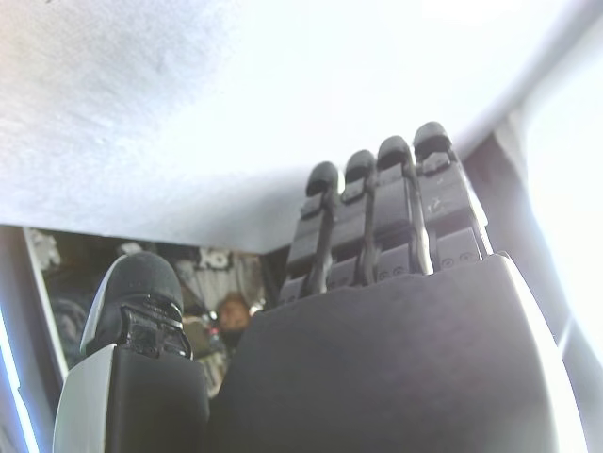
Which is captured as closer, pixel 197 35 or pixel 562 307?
pixel 197 35

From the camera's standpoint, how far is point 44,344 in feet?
1.602

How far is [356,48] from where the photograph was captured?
0.233 m

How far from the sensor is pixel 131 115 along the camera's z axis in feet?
0.671

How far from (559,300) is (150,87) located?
75.8 cm

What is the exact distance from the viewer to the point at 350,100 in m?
0.297

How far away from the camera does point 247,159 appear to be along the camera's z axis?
1.070ft

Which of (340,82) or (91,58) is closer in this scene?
(91,58)

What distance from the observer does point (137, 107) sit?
200 millimetres

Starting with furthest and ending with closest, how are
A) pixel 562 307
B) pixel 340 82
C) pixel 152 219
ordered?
1. pixel 562 307
2. pixel 152 219
3. pixel 340 82

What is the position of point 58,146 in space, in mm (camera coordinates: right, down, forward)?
(-176, -63, 204)

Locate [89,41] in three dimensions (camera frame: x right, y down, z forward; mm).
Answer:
(-111, -95, 145)

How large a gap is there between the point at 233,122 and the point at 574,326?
0.729 meters

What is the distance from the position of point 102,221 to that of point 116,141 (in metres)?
0.155

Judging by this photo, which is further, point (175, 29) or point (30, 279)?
point (30, 279)

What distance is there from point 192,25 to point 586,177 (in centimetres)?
53.3

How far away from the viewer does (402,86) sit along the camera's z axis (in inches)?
12.25

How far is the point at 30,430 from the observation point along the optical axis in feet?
1.351

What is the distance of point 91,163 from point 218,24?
0.493 feet

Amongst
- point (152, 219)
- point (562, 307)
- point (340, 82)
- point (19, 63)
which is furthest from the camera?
point (562, 307)

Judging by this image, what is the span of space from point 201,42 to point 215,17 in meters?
0.018

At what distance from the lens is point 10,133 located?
0.176 metres

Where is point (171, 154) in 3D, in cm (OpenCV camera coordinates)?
(-12.9, -7.4, 26.6)
